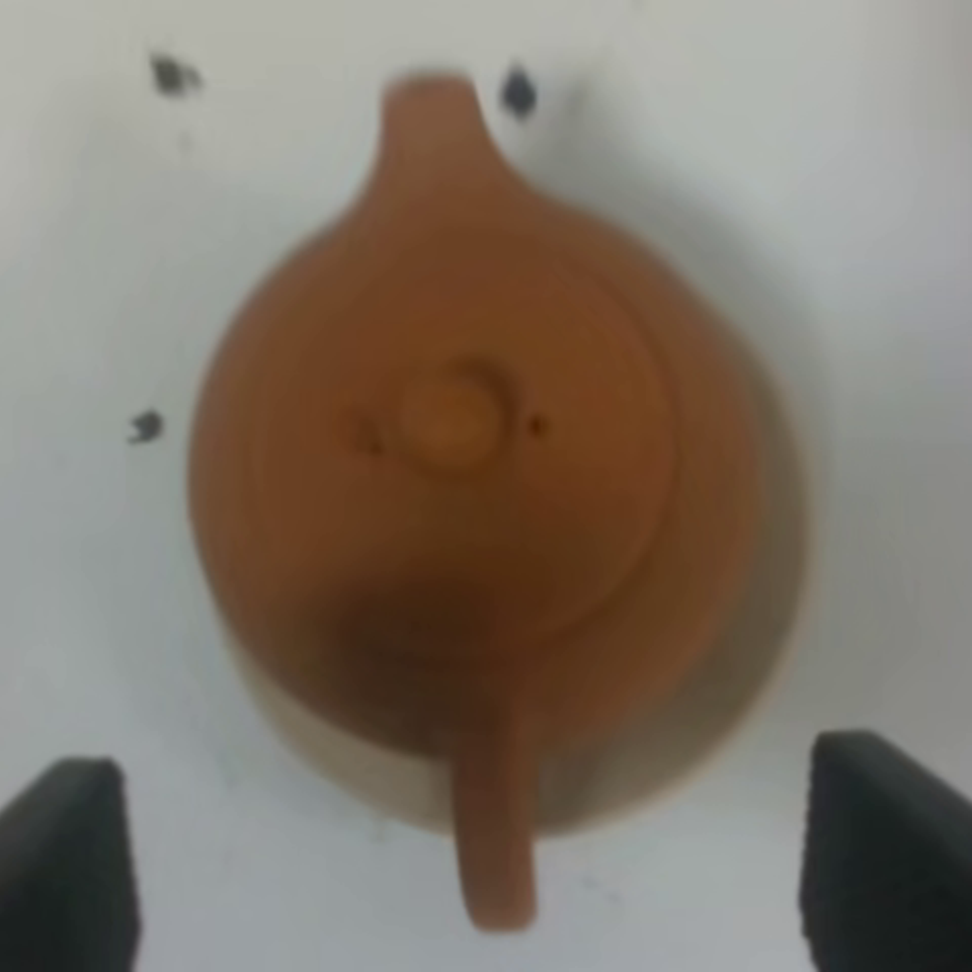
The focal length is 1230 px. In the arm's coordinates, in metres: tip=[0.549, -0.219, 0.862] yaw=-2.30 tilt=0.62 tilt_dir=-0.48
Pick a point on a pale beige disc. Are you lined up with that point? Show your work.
Pale beige disc: pixel (760, 671)
Spot straight below the gripper: (486, 781)
Offset right in the picture ≈ 0.045 m
Offset up in the picture ≈ 0.019 m
Picture right, in the arm's axes = (cos(yaw), sin(yaw)) = (cos(-2.30), sin(-2.30)) = (-0.666, -0.746)
Picture up, in the arm's axes = (-sin(yaw), cos(yaw)) = (0.746, -0.666)
Move = offset right × picture right + offset up × picture up = 0.045 × (-0.666, -0.746) + 0.019 × (0.746, -0.666) = (-0.016, -0.046) m
Target = tip + move = (0.549, -0.219) + (-0.016, -0.046) = (0.533, -0.265) m
Distance to move = √((-0.016)² + (-0.046)²) = 0.049 m
Lined up (within 0.02 m)? 0.049 ≥ 0.02, so no
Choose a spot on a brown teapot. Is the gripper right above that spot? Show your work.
Brown teapot: pixel (460, 436)
Spot straight below the gripper: (486, 781)
Offset right in the picture ≈ 0.000 m
Offset up in the picture ≈ 0.045 m
Picture right, in the arm's axes = (cos(yaw), sin(yaw)) = (cos(-2.30), sin(-2.30)) = (-0.666, -0.746)
Picture up, in the arm's axes = (-sin(yaw), cos(yaw)) = (0.746, -0.666)
Move = offset right × picture right + offset up × picture up = 0.000 × (-0.666, -0.746) + 0.045 × (0.746, -0.666) = (0.034, -0.030) m
Target = tip + move = (0.549, -0.219) + (0.034, -0.030) = (0.583, -0.249) m
Distance to move = √(0.034² + (-0.030)²) = 0.045 m
Lined up (within 0.02 m)? 0.045 ≥ 0.02, so no
